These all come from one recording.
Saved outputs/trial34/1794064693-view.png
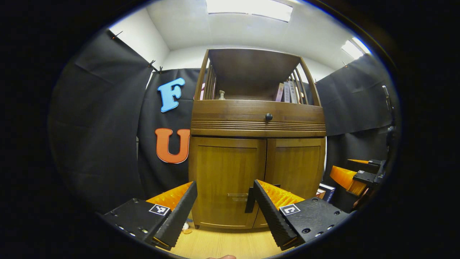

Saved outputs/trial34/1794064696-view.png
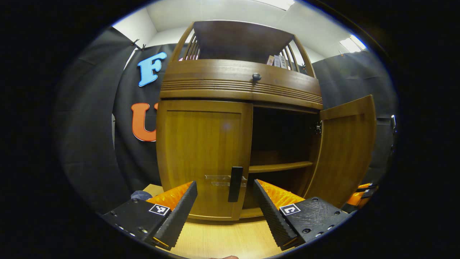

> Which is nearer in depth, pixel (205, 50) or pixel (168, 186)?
It's pixel (168, 186).
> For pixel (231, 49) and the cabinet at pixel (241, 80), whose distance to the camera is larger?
That's pixel (231, 49).
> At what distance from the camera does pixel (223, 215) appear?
About 32.4 cm from the camera.
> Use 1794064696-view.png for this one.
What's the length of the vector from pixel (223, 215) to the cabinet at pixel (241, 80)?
roughly 52.2 cm
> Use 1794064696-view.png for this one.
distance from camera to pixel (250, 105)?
About 29.5 cm.
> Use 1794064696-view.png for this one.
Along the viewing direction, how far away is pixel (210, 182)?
It's 29.9 cm away.
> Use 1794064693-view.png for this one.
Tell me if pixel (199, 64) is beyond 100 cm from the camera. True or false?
True
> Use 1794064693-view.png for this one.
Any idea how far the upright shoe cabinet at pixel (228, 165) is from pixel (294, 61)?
My estimate is 85.9 cm.
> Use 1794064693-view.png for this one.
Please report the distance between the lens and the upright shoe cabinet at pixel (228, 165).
37.1 cm or so.
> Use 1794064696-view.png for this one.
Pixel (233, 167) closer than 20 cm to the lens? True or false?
False
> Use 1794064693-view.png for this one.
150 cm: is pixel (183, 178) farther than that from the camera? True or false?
False
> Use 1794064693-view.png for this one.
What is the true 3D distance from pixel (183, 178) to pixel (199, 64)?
That's roughly 195.7 cm.
